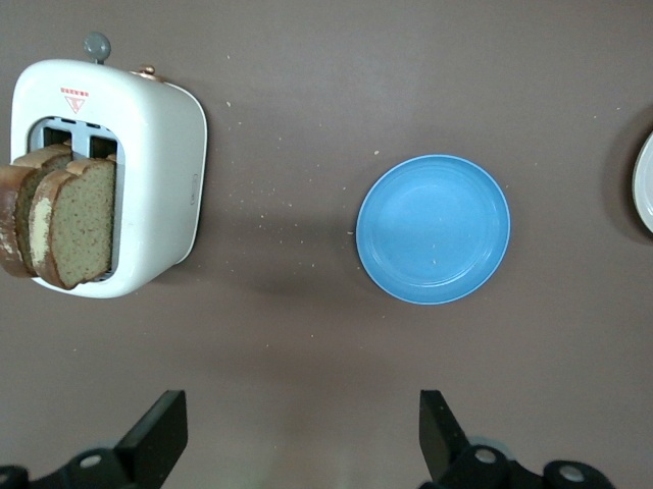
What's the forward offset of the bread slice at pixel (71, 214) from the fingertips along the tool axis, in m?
0.162 m

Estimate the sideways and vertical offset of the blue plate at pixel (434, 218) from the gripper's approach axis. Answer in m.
0.148 m right, then 0.071 m up

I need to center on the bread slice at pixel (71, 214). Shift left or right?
Left

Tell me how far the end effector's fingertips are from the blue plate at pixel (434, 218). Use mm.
402 mm

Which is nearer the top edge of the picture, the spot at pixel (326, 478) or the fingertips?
The fingertips

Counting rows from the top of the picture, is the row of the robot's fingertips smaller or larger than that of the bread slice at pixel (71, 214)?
Larger

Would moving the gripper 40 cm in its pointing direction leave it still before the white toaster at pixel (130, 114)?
No

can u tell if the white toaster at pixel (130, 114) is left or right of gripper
Left

